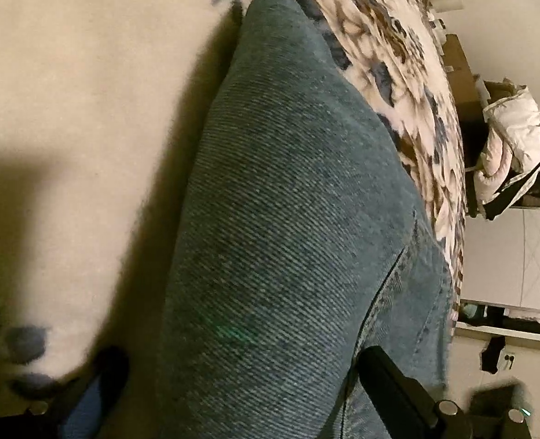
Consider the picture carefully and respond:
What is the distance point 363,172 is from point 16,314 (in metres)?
0.120

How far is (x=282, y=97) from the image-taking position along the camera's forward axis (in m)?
0.082

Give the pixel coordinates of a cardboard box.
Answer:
[461,66]

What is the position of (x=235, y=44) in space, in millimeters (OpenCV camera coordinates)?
(-13, -81, 110)

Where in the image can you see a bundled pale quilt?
(516, 145)

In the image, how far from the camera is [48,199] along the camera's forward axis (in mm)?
62

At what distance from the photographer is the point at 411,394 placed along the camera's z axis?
69 millimetres

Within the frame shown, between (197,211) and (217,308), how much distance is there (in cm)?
2.7

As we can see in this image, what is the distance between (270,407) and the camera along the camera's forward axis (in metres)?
0.060

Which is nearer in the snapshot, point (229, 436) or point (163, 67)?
point (229, 436)

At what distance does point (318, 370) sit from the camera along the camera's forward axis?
0.228ft

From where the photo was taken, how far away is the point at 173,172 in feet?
0.299

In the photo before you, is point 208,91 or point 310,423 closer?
point 310,423

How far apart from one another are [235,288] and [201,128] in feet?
0.206

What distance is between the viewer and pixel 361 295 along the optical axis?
9.0cm

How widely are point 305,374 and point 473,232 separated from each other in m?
2.694

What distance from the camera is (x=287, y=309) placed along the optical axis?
0.222ft

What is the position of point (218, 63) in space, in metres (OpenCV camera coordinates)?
(-0.019, -0.066, 0.103)

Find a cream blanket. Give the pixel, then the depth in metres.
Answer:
(32, 114), 0.056 metres

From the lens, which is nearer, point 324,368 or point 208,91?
point 324,368
